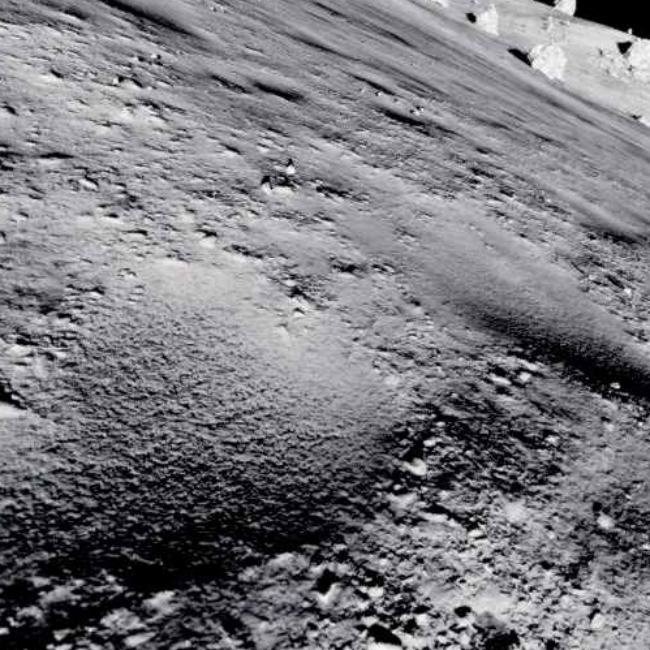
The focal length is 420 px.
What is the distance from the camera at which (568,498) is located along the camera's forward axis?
3.64 ft

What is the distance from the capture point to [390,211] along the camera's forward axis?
2182 mm

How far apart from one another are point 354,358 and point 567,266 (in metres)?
1.94

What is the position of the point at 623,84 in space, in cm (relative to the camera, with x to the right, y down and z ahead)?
(3370, -2720, 4429)

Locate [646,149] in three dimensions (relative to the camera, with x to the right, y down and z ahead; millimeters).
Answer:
(14116, -7709, 17108)

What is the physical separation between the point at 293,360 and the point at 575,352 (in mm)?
1274

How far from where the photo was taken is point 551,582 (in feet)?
3.05

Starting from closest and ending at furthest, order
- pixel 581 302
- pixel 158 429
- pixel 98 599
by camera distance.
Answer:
pixel 98 599
pixel 158 429
pixel 581 302

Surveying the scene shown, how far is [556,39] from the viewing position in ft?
161

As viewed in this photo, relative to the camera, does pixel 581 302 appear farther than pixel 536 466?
Yes

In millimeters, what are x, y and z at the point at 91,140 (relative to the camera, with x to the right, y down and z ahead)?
(-943, -755, 1794)

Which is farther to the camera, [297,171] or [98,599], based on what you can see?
[297,171]

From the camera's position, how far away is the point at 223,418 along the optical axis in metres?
1.02

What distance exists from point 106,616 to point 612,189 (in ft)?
21.9

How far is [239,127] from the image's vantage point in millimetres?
2331

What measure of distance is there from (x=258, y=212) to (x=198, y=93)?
1.27 m

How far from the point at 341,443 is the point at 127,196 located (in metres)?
1.19

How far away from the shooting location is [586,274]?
2.52m

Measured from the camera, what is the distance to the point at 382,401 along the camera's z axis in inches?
46.8

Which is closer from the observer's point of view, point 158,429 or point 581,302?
point 158,429

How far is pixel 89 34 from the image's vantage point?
262 centimetres

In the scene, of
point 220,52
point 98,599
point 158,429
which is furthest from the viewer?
point 220,52

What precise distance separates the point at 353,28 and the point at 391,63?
2.74 metres
